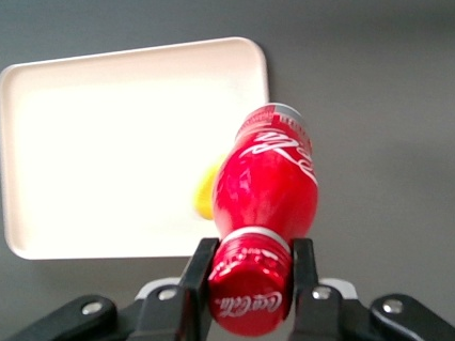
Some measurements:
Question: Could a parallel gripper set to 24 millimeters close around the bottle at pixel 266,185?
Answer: no

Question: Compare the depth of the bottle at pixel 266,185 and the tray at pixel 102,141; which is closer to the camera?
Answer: bottle

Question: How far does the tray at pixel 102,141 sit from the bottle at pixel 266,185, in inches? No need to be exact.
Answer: 17

